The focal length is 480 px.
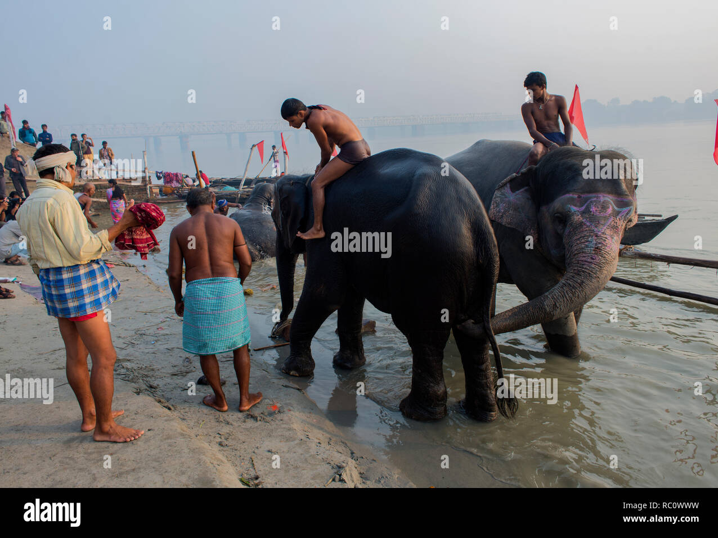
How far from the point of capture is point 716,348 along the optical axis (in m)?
5.88

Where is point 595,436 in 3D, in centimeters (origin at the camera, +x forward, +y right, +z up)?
(417, 205, -145)

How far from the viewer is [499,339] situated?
6.43 m

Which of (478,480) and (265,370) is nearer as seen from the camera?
(478,480)

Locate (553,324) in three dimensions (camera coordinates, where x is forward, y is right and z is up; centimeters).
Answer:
(561, 227, -64)

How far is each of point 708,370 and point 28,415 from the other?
6652 millimetres

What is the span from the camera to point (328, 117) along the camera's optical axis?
491 cm

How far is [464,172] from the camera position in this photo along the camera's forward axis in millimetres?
6692

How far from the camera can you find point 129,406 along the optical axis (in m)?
4.02

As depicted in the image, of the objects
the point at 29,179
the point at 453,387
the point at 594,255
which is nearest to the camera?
the point at 594,255

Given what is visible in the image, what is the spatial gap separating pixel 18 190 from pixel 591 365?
18961 mm

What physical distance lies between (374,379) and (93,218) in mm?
16635

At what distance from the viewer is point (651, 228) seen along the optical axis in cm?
518

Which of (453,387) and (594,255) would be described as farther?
(453,387)

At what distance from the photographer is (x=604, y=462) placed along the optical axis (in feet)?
12.5

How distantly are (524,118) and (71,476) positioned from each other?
5.92 metres

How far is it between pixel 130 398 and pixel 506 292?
6.52 m

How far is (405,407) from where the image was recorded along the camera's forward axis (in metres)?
4.55

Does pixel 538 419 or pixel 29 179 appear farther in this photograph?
pixel 29 179

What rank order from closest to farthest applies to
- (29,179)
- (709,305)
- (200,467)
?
(200,467) < (709,305) < (29,179)

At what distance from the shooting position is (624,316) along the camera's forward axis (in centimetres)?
712

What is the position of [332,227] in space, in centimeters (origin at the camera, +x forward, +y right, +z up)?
(485, -26, 42)
